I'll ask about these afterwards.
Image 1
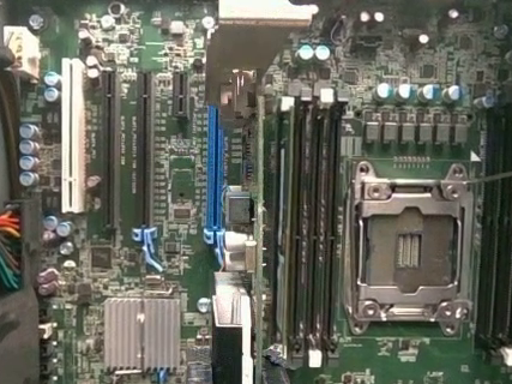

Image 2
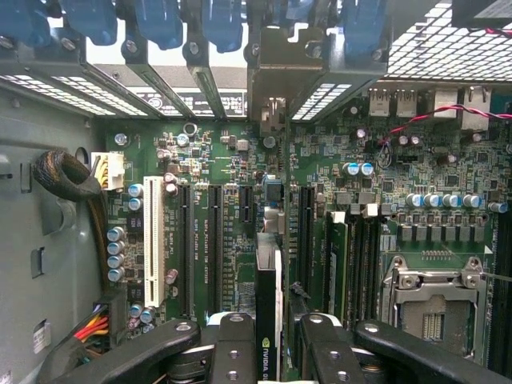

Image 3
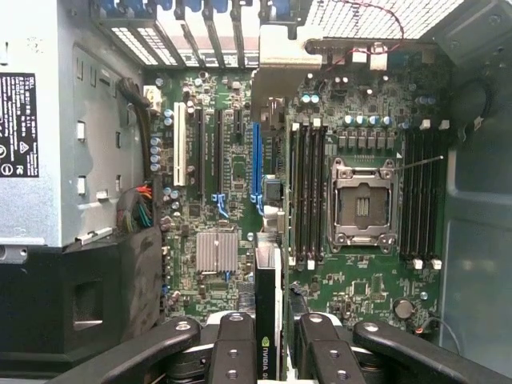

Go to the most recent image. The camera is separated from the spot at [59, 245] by 20 cm.
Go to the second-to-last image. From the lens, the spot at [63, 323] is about 18 cm away.
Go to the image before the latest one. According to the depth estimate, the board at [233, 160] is 21 cm from the camera.
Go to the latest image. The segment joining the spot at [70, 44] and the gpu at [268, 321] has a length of 21 cm.
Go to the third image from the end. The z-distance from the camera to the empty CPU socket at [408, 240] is 29 cm.
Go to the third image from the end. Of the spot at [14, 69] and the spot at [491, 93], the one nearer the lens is the spot at [14, 69].
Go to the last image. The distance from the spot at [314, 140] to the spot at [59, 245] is 25 cm.
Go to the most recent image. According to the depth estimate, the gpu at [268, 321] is 12 cm from the camera.
